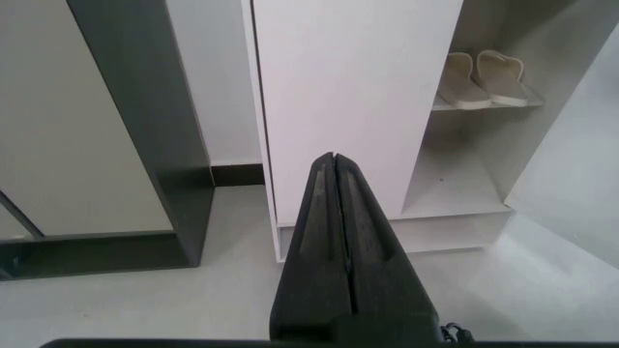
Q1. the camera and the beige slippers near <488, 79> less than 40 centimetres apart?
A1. no

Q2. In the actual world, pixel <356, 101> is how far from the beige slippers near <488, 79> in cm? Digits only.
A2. 37.0

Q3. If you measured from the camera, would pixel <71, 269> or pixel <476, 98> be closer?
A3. pixel <476, 98>

